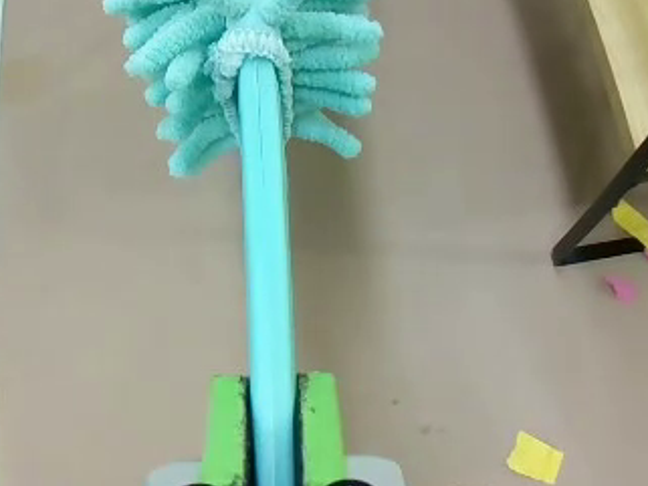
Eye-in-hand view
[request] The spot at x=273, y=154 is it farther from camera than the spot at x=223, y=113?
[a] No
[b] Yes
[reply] a
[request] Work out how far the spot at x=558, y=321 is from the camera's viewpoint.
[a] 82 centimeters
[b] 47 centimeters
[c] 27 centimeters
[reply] b
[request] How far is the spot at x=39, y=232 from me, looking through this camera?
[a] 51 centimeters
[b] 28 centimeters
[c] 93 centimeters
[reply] a
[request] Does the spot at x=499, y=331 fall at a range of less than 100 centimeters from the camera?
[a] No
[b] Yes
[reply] b
